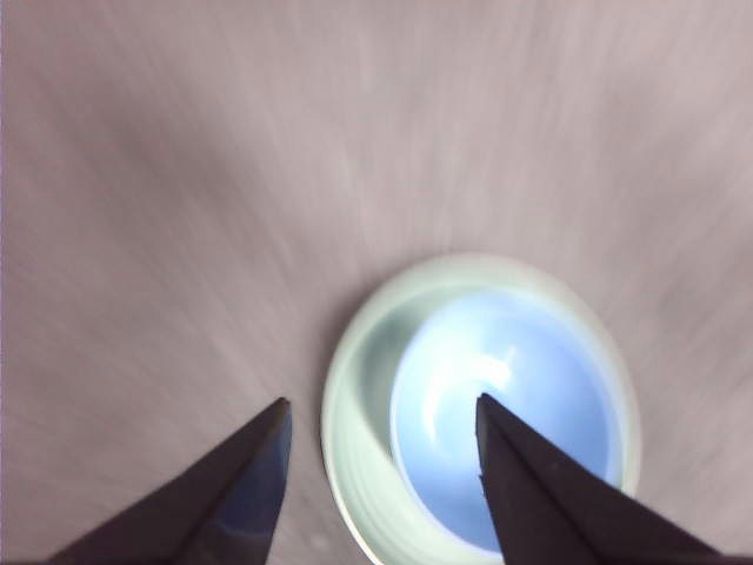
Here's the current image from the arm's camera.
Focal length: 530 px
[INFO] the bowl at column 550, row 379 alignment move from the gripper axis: Right: 10.9 centimetres, down: 11.5 centimetres.
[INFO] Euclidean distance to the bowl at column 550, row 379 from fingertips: 26.1 centimetres.
